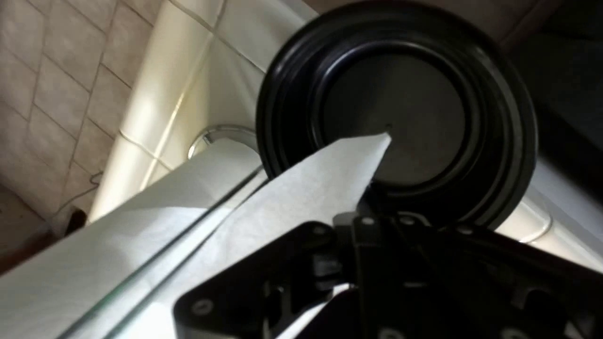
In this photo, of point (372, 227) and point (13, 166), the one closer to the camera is point (372, 227).
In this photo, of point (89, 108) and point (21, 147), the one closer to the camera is point (89, 108).
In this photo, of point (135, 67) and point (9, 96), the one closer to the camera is point (135, 67).
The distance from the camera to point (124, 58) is one hundred fifty centimetres.
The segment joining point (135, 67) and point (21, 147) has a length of one hundred four centimetres.
